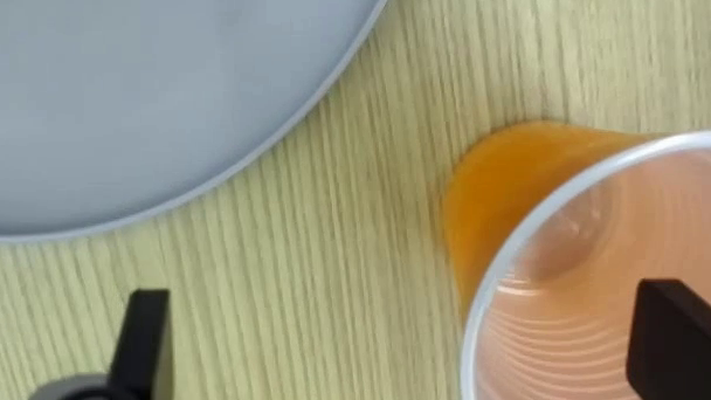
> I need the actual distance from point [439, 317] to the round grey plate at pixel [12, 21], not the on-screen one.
about 172 millimetres
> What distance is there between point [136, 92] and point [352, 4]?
about 73 millimetres
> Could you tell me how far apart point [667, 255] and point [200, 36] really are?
about 170 millimetres
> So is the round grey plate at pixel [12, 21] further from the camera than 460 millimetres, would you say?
no
